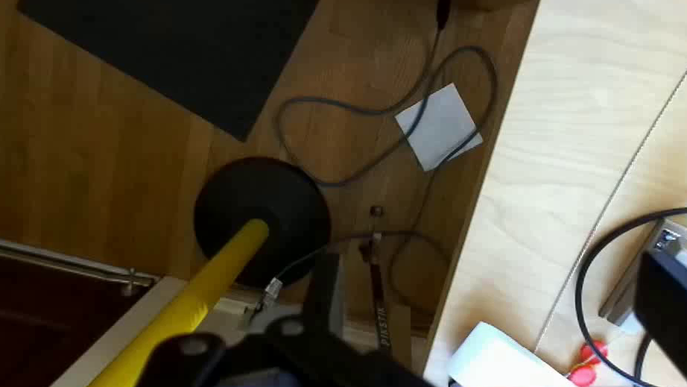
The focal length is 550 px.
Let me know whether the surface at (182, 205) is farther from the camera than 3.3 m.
no
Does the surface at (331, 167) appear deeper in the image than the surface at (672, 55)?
yes
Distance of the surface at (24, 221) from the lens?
The range from the camera to the surface at (24, 221) is 1.60 m.
